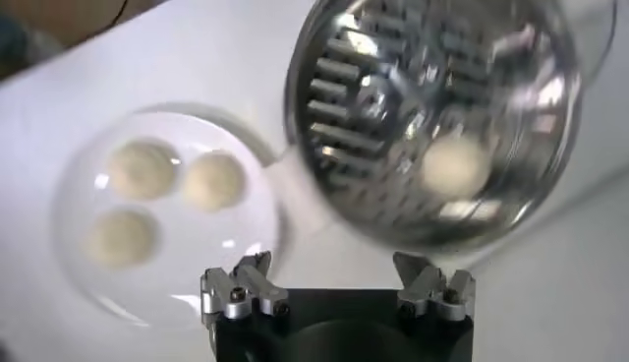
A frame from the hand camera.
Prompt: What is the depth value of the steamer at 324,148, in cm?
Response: 36.3 cm

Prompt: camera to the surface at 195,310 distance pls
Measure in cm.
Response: 49.8 cm

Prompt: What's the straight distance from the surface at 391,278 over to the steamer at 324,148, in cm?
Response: 30.0 cm

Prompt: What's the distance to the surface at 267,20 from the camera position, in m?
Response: 0.480 m

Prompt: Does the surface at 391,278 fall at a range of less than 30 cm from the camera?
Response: No

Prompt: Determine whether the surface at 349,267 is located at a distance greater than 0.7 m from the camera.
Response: No

